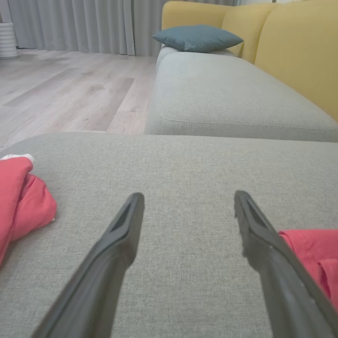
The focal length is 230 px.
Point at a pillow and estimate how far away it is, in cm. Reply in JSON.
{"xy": [196, 37], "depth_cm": 150.2}
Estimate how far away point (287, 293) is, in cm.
6.1
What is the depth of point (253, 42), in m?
1.506
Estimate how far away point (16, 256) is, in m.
0.196
